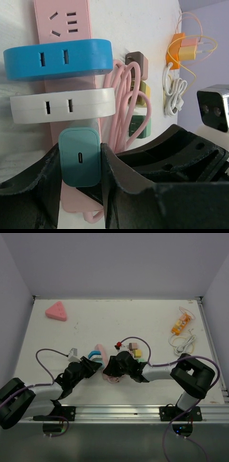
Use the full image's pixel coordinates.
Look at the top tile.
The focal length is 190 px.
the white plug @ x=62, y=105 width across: 0.017 meters.
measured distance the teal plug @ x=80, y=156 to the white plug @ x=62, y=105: 0.039 meters.
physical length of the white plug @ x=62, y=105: 0.063 meters.
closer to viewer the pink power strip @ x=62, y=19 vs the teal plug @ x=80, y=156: The teal plug.
